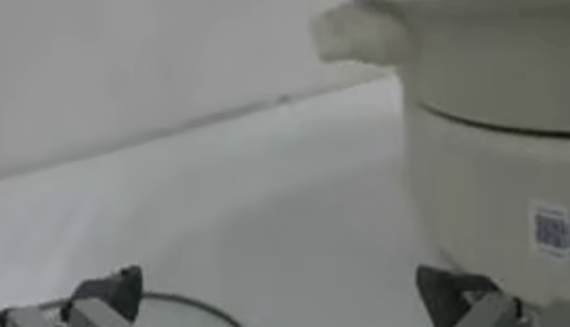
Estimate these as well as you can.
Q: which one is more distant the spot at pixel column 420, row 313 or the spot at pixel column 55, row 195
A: spot at pixel column 55, row 195
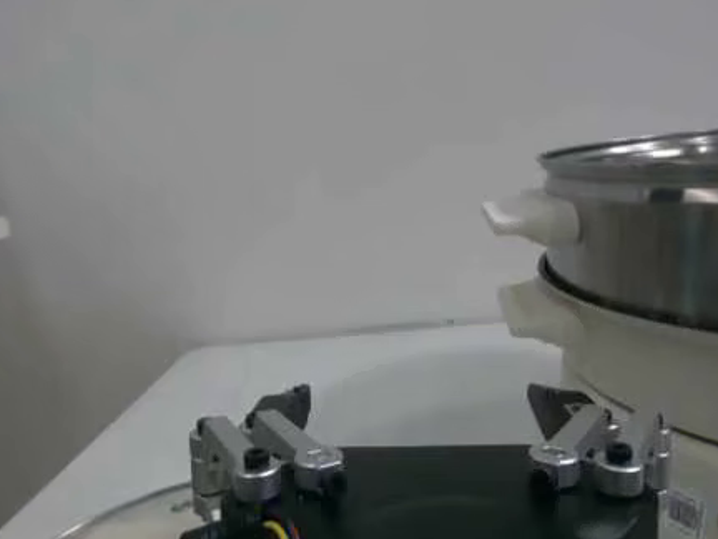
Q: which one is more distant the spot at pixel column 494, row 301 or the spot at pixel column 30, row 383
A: spot at pixel column 30, row 383
